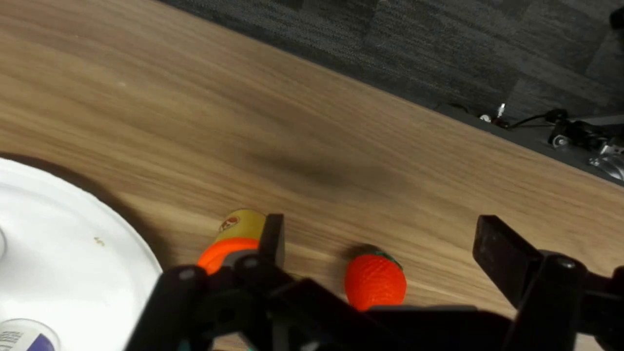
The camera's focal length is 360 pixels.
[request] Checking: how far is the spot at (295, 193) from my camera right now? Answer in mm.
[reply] Its depth is about 249 mm.
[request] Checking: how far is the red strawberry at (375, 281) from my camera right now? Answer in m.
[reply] About 0.237 m from the camera.
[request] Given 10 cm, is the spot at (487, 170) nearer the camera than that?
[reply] No.
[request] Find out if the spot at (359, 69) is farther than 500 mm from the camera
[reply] Yes.
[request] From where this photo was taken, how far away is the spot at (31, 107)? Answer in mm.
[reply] Estimated at 212 mm.
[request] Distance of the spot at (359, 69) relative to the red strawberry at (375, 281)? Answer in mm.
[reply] Approximately 1189 mm.
